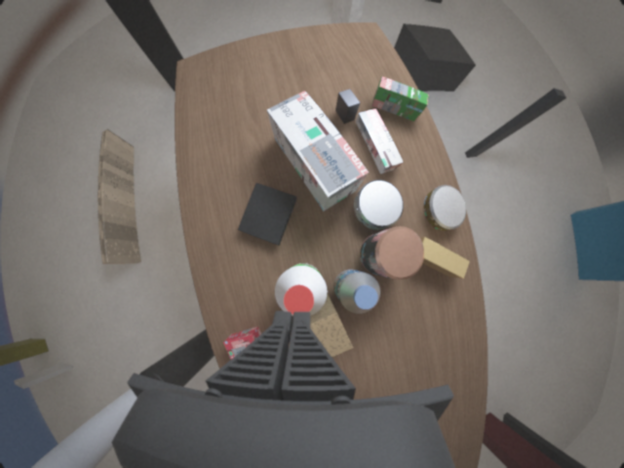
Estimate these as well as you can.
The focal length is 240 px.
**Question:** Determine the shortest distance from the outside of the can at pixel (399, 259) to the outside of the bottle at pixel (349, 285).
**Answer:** 1 centimeter.

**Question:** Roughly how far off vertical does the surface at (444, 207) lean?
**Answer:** 90°.

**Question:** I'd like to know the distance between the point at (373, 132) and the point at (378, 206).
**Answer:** 14 centimeters.

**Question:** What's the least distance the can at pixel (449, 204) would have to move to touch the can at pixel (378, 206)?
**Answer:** 5 centimeters.

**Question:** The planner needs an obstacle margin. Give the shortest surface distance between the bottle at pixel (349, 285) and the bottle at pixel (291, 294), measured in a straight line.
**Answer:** 2 centimeters.

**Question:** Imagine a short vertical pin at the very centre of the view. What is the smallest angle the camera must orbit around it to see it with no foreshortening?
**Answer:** 85°.

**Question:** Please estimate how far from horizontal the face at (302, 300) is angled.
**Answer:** 0°.

